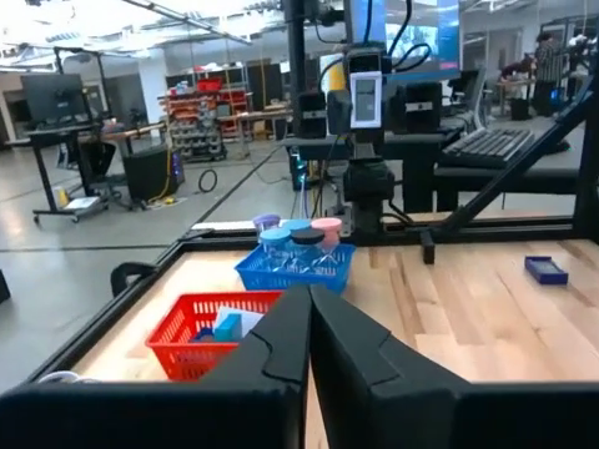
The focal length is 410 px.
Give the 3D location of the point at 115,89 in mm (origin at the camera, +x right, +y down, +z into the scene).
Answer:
(-2061, -1515, 4371)

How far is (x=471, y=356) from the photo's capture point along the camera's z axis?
0.433m

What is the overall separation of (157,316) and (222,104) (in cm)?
425.3

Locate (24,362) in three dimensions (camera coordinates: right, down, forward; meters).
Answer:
(-1.212, 0.607, 1.674)

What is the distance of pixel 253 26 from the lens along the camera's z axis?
14.666 feet

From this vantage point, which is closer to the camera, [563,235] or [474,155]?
[563,235]

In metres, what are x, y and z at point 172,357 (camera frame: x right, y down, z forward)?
(-0.134, 0.141, 0.417)

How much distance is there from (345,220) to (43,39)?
4.896 metres

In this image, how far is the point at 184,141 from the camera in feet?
14.790

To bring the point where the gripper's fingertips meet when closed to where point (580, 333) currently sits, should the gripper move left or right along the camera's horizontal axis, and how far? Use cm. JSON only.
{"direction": "right", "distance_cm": 30.3}

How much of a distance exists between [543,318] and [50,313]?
7.353 ft

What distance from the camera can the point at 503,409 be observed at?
0.036 metres

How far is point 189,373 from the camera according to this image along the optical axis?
0.426 metres

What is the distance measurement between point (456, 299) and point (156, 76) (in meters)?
4.760

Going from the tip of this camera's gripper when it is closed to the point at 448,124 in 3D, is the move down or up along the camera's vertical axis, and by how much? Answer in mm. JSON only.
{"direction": "up", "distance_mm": 295}

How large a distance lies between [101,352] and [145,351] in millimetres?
58

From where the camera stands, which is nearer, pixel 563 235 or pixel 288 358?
pixel 288 358

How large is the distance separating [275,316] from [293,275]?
0.474 meters

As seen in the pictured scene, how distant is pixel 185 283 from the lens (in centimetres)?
64.4

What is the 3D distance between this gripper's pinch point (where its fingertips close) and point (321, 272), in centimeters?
45.8

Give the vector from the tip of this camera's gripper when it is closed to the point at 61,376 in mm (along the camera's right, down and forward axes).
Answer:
(-246, 136, 284)

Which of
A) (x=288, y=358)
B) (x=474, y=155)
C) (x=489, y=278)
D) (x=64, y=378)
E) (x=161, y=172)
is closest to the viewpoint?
(x=288, y=358)

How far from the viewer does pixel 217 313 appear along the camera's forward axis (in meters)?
0.505

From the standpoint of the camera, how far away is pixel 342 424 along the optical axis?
0.073 m

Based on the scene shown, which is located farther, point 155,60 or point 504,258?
point 155,60

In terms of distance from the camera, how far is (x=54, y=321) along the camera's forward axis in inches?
76.99

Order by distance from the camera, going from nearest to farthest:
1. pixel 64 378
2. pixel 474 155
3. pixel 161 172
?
pixel 64 378, pixel 474 155, pixel 161 172
